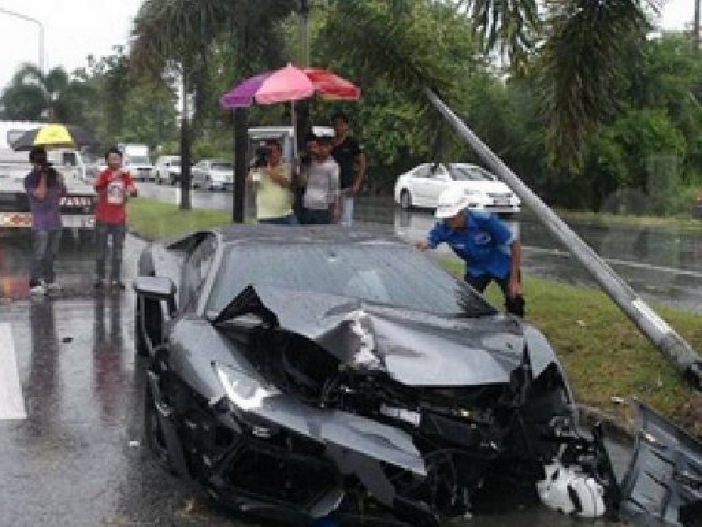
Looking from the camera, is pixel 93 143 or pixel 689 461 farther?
pixel 93 143

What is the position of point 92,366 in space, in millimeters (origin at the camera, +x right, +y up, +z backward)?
(-2026, -804, -7582)

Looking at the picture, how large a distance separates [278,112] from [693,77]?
59.6 feet

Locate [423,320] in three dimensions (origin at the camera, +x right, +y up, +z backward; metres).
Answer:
(0.37, -0.30, -4.98)

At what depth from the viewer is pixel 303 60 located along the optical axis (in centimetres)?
1460

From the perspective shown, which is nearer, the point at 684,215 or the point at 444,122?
the point at 444,122

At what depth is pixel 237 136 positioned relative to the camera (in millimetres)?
15190

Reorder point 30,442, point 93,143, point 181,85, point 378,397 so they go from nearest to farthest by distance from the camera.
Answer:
point 378,397
point 30,442
point 93,143
point 181,85

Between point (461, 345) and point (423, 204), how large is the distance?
2299 cm

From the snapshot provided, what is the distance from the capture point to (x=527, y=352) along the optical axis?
4.82m

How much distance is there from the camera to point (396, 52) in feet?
35.8

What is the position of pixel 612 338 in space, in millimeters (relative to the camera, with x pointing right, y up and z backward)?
(2071, -596, -7700)

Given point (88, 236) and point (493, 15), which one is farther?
point (88, 236)

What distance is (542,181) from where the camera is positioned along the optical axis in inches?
1245

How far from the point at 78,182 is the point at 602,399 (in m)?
10.7

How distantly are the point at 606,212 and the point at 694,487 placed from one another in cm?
2682

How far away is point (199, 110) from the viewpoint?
21.1 meters

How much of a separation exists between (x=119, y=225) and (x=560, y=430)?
298 inches

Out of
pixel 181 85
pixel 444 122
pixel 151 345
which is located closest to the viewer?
pixel 151 345

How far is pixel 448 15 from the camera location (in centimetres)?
3281

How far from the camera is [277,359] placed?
4.52 meters

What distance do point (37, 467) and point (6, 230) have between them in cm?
1218

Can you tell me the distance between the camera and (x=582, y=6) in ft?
26.6
